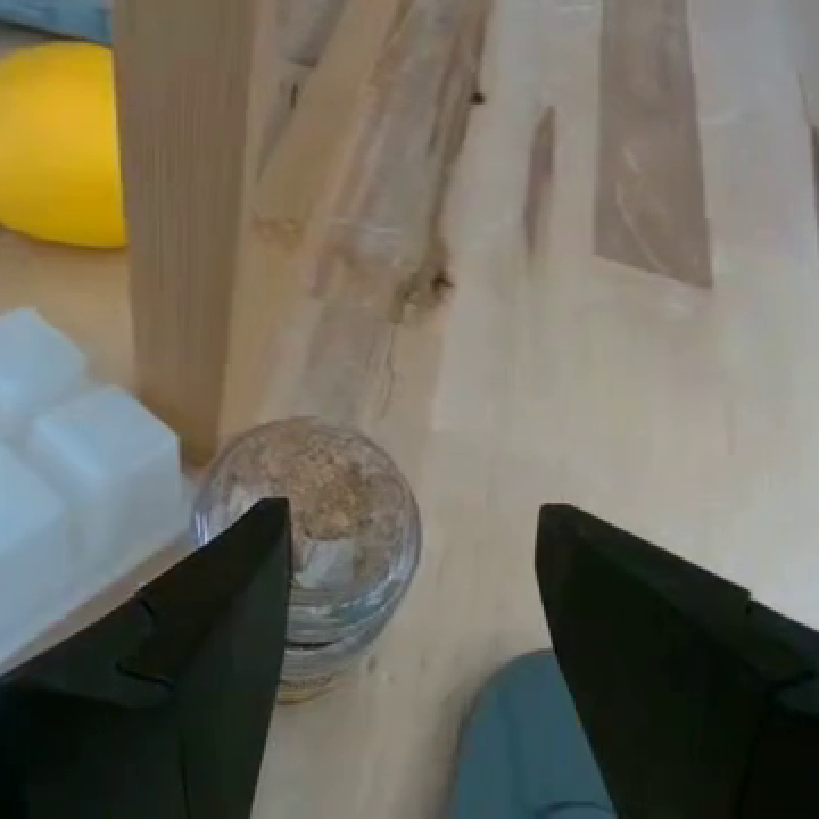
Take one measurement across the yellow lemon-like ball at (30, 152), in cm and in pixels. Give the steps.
Physical size ≈ 4.5 cm
Edges: (23, 50), (36, 236)
Size in pixels = sqrt((36 - 23)^2 + (236 - 50)^2) = 186 px
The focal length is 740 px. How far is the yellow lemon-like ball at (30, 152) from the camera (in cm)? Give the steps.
Depth = focal length * physical size / size in pixels = 740 * 4.5 / 186 = 17.9 cm
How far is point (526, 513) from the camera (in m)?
0.183
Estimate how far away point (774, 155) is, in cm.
30.6
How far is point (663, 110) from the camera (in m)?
0.310
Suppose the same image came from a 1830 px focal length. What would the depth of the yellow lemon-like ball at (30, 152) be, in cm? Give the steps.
Depth = focal length * physical size / size in pixels = 1830 * 4.5 / 186 = 44.3 cm
